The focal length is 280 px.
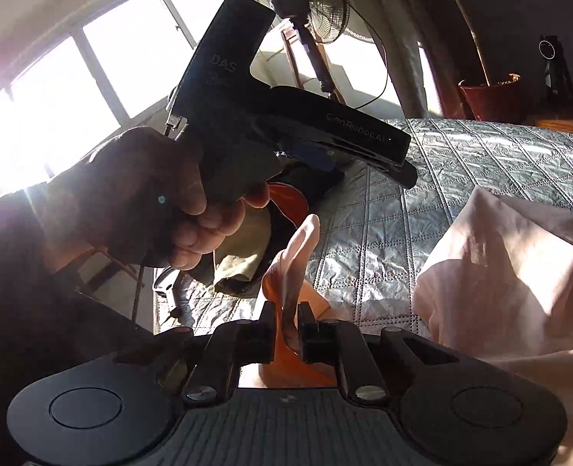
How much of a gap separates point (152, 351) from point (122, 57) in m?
2.43

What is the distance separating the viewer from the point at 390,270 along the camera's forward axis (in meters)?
0.26

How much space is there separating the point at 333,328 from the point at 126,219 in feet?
0.43

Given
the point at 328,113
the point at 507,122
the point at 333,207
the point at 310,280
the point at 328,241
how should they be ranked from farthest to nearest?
the point at 507,122, the point at 333,207, the point at 328,241, the point at 310,280, the point at 328,113

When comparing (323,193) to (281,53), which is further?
(281,53)

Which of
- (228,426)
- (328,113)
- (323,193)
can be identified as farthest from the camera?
(323,193)

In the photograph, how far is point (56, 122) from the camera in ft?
4.81

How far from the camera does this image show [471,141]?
1.201ft

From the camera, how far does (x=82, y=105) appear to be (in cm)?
155.6

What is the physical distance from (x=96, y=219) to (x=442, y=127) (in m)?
0.55

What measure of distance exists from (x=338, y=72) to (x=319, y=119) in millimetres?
1328

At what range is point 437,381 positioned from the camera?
54mm

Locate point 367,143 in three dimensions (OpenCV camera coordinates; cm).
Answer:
(4.2, -4.7, 14.2)

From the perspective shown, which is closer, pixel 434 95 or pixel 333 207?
pixel 333 207

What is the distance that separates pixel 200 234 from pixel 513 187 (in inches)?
13.05

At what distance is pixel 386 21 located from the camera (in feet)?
2.85

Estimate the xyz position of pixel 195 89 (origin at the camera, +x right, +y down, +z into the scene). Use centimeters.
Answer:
(-5.0, -7.9, 13.8)

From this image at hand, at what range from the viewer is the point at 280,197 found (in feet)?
1.30

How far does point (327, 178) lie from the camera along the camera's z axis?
0.46 meters

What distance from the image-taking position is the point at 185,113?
0.475 ft

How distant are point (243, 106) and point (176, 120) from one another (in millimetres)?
42

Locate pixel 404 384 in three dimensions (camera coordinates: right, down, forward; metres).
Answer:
(0.030, 0.038, 0.060)

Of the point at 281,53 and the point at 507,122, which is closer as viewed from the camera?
the point at 507,122
